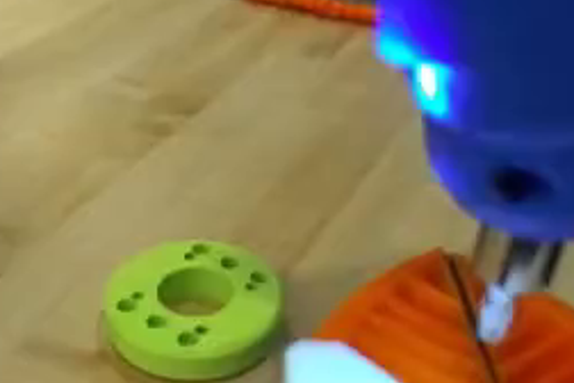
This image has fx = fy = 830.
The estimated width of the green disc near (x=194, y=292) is 3.4 inches.
